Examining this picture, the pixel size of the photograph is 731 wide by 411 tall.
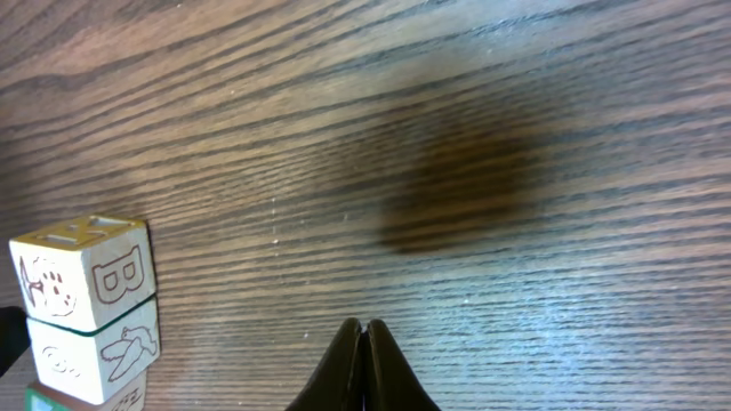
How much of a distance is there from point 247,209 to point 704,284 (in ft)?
0.44

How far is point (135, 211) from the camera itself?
0.471 ft

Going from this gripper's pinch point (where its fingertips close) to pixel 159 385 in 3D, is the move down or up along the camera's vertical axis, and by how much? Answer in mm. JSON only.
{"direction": "down", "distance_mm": 49}

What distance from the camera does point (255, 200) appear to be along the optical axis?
0.13m

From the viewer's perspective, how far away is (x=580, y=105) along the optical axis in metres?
0.09

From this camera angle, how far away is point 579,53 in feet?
0.29

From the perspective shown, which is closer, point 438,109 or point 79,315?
point 438,109

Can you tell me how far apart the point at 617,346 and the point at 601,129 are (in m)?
0.06

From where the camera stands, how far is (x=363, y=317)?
0.417ft

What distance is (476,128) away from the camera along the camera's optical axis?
100 millimetres

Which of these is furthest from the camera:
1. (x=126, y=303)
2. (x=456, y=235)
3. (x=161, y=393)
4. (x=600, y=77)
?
(x=161, y=393)

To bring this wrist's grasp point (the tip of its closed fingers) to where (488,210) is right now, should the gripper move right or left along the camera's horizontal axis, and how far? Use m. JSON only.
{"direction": "right", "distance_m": 0.036}

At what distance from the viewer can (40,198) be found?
0.513 ft

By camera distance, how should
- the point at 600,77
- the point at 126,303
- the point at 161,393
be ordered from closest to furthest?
the point at 600,77, the point at 126,303, the point at 161,393

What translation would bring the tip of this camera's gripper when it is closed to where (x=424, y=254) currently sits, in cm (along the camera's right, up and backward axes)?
(1.9, 1.9, -2.0)

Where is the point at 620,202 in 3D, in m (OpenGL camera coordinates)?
(0.067, 0.000, -0.095)

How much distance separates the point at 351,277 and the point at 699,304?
97mm

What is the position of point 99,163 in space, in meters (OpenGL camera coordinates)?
(-0.101, 0.015, -0.142)

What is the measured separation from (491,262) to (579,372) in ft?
0.14

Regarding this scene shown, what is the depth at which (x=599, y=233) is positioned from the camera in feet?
0.32

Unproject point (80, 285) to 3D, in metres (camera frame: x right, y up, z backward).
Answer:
(-0.092, -0.027, -0.120)

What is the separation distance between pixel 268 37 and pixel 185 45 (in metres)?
0.03

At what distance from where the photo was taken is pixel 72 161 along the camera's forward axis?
5.72 inches

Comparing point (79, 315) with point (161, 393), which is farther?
point (161, 393)

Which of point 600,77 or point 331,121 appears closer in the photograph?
point 600,77

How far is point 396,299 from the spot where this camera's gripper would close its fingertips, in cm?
2.9

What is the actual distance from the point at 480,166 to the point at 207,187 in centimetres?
9.2
